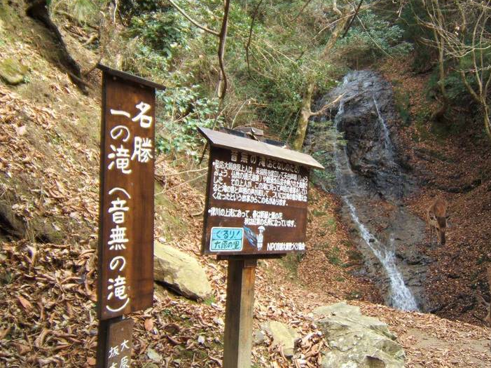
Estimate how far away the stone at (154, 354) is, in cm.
407.0
